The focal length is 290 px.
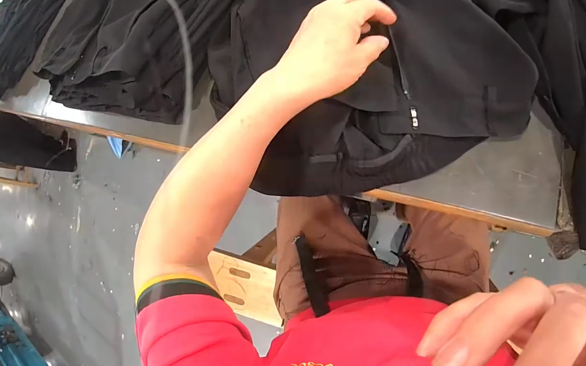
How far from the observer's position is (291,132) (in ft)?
0.927

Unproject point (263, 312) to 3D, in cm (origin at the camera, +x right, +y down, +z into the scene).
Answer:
(-6.6, 27.8, 57.9)

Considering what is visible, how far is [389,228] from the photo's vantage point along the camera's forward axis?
1.085 metres

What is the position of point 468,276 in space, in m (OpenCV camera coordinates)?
(0.288, 0.157, 0.398)

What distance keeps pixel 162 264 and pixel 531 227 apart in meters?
0.378

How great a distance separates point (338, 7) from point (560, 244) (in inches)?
15.12

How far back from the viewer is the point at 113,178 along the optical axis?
145.2cm

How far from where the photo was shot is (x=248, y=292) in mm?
609

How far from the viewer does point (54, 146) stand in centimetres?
172.3

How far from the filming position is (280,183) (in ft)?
1.004

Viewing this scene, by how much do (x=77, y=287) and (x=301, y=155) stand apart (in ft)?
6.504

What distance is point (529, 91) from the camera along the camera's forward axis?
0.710 ft

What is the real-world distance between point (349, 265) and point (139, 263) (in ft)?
1.111

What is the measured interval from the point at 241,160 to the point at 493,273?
117.6 cm

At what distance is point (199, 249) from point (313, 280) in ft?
0.851

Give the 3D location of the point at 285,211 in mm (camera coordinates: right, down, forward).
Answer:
(-17, 58, 600)

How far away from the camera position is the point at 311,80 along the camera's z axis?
20.4 cm

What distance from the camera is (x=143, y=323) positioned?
18.5 cm
